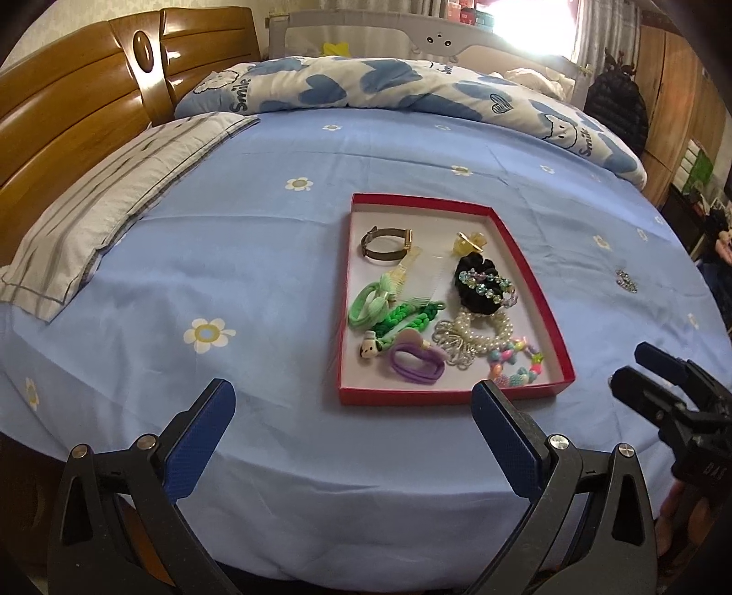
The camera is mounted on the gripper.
The blue-and-white duvet @ <366, 87> — depth?
Depth: 27.9 in.
Can you tell how far the black scrunchie @ <468, 297> is from the camera?
Close to 10.0 in.
Camera distance of the red-rimmed tray @ <451, 397>?
Somewhere near 7.5 in.
How far into the scene is point <422, 397>, counting from the camera?
7.6 in or so.
Depth reading at point <344, 493>?
About 6.2 in from the camera.
Which is at a greater distance from the camera, point <180, 231> or point <460, 284>?
point <180, 231>
Please report the distance between the lens and point <460, 259>.
About 12.0 in from the camera.
Straight-line distance, the blue-and-white duvet @ <366, 87> to the red-rimmed tray @ <451, 397>?
Somewhere around 35.9 in.
